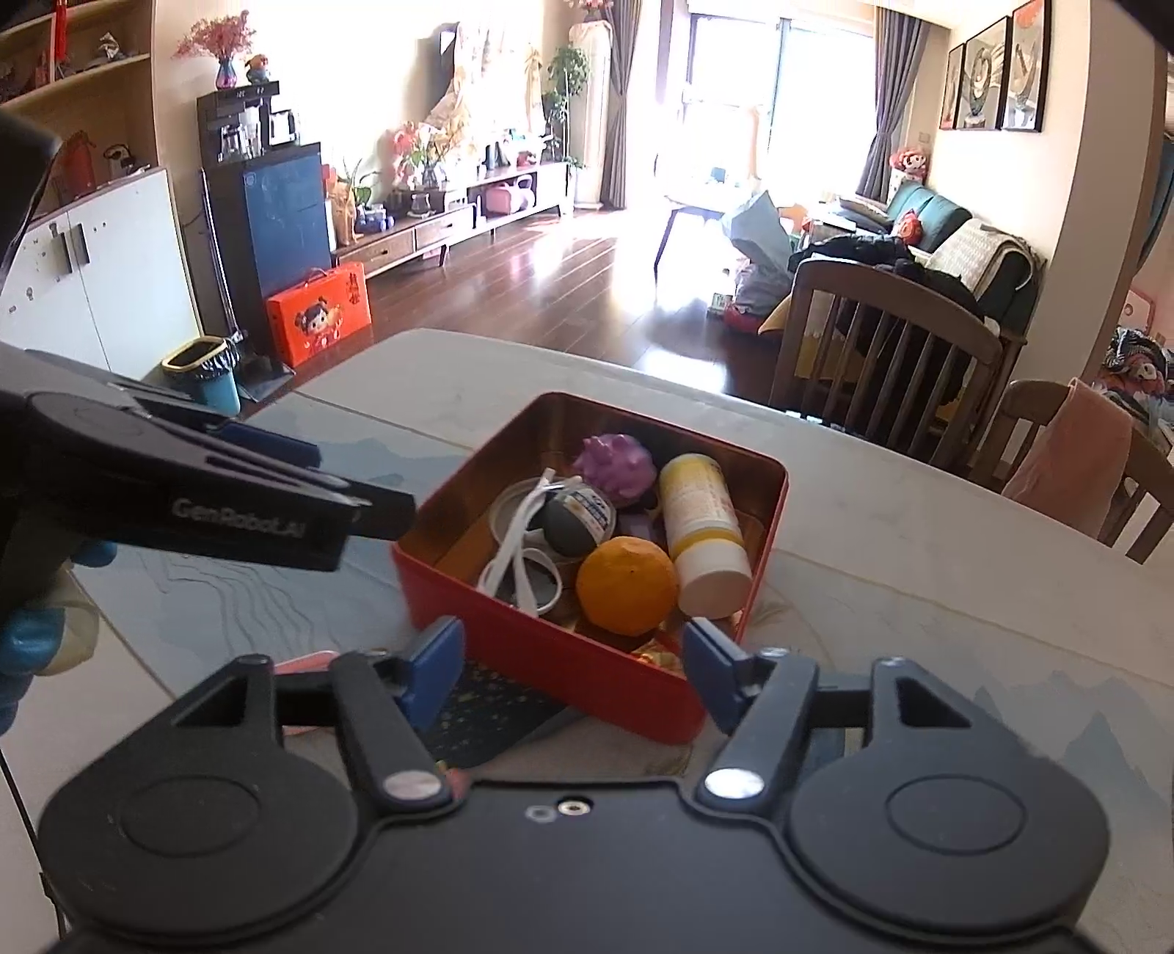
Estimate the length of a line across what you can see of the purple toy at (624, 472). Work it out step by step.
Actual size ~ 5.5 cm
Endpoints: (585, 439), (650, 494)
Size in pixels = sqrt((650 - 585)**2 + (494 - 439)**2) = 85 px
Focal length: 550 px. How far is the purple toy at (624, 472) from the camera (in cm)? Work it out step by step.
Distance from the camera = focal length * actual size / size in pixels = 550 * 5.5 / 85 = 35.6 cm
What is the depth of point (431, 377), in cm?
51.1
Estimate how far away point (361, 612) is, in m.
0.306
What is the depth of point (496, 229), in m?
3.614
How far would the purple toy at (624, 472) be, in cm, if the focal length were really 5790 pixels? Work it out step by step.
Distance from the camera = focal length * actual size / size in pixels = 5790 * 5.5 / 85 = 374.6 cm
